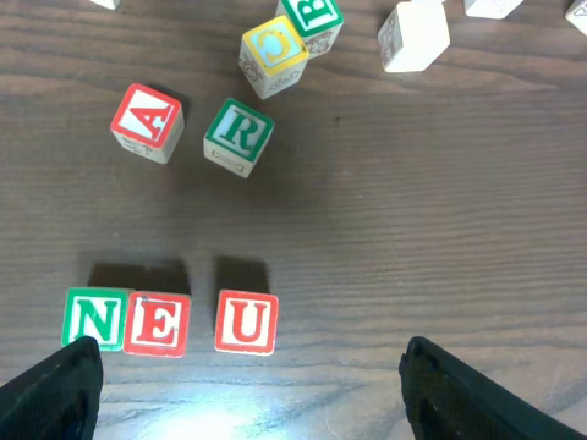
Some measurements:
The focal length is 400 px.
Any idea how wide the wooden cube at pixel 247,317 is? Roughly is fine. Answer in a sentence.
I'd estimate 3 cm.
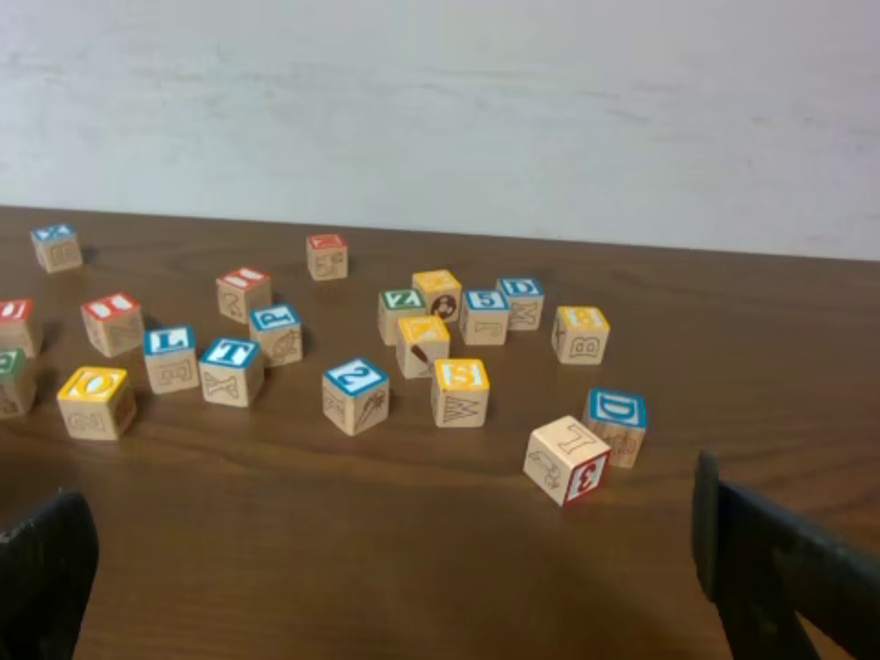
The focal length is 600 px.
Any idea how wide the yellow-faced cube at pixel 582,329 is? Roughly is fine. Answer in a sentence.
I'd estimate 4 cm.
